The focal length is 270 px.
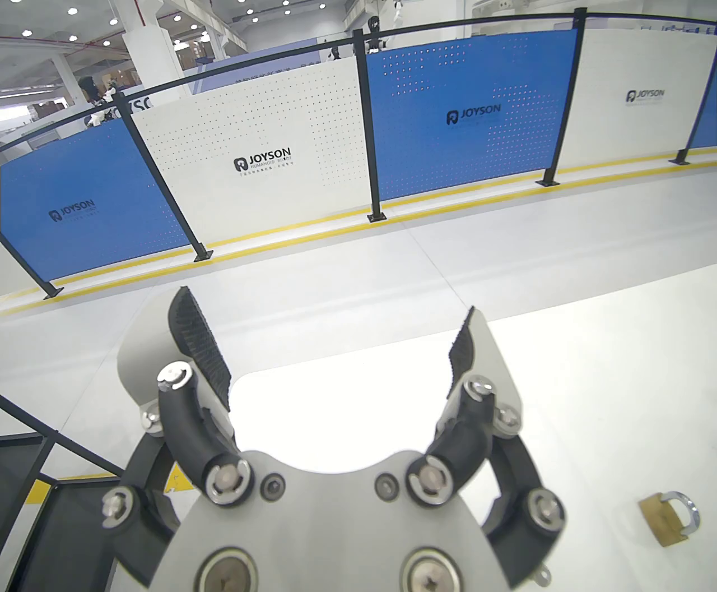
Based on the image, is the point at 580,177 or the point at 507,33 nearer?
the point at 507,33

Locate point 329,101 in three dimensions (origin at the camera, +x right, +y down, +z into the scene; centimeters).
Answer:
(-6.0, -125.1, 165.3)

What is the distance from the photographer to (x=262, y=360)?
1330 mm

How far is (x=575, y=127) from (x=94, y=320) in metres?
3.86

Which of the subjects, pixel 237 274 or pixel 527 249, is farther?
pixel 237 274

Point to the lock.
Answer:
(665, 522)

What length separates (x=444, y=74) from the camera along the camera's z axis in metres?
1.62

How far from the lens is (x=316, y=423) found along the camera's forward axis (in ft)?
1.24

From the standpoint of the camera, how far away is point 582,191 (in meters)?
1.88

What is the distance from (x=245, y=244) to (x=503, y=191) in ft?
6.86

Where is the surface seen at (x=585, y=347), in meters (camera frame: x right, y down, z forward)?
(0.375, 0.074, 0.388)

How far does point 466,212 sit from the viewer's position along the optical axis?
1931 millimetres

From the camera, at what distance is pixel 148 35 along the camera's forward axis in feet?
11.31

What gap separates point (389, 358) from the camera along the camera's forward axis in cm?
44.1

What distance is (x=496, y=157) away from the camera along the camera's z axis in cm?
197.8

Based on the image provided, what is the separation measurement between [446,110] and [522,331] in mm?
1913

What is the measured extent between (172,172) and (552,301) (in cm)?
244.0

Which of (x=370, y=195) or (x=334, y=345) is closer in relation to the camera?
(x=334, y=345)
